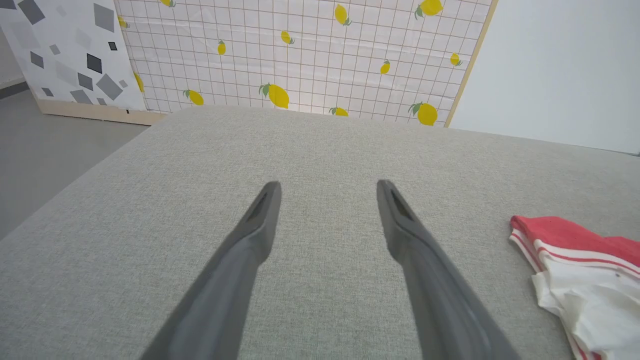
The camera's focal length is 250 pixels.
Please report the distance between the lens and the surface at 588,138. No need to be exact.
Looks like 111cm.
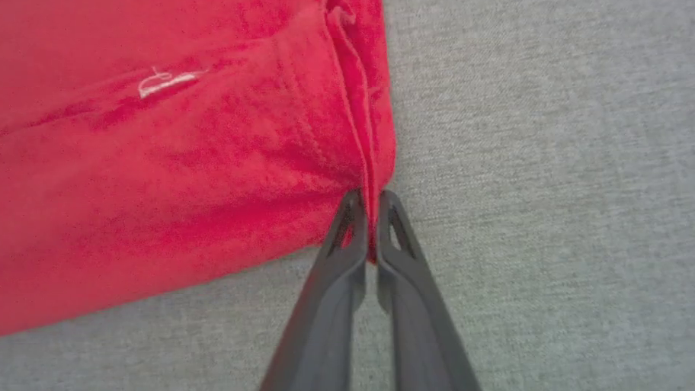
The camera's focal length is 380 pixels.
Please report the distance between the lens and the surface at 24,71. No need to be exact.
Looks like 17cm.
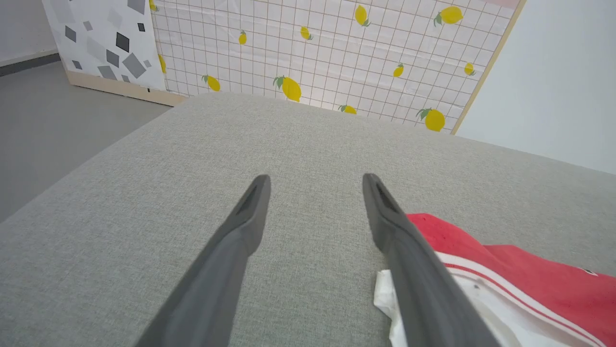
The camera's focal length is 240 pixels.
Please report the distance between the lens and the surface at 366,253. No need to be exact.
Looks like 21cm.
